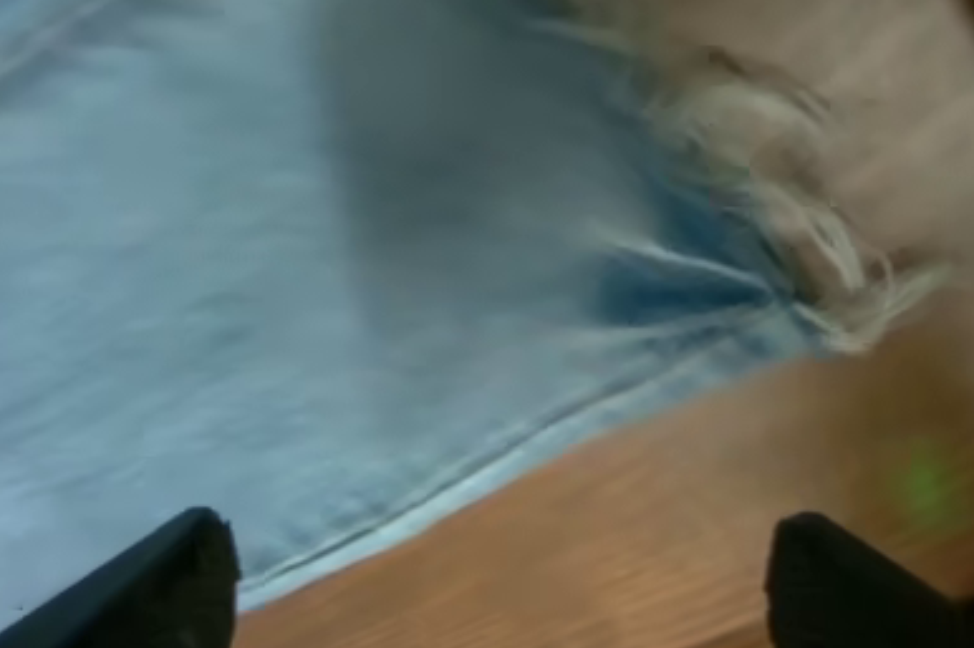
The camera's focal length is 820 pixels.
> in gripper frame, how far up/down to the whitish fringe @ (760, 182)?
2.3 cm up
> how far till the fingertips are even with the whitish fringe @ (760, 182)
6.5 cm
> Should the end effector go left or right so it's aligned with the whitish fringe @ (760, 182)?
Right
